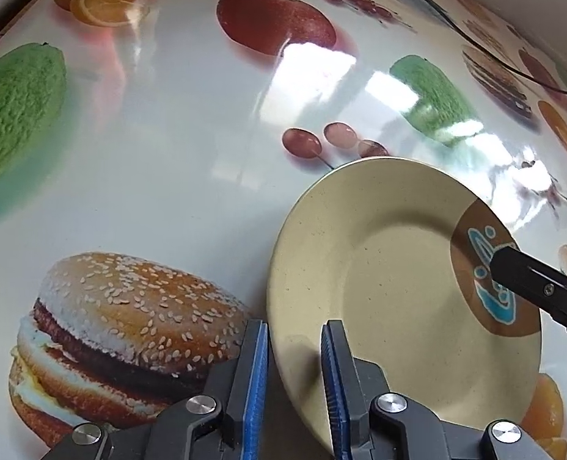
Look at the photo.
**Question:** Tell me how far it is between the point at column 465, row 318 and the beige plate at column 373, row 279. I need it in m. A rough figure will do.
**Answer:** ~0.05 meters

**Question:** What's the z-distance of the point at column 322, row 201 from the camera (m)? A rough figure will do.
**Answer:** Approximately 0.14 meters.

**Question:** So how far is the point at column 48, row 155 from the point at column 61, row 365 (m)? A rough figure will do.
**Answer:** They're about 0.09 meters apart.

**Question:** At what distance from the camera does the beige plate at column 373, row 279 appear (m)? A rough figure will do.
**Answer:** The depth is 0.15 meters.

